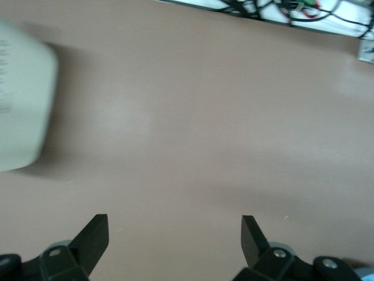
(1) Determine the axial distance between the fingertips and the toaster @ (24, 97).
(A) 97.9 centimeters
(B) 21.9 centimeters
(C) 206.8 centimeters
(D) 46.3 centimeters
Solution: B
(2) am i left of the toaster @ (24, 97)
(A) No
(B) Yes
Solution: A
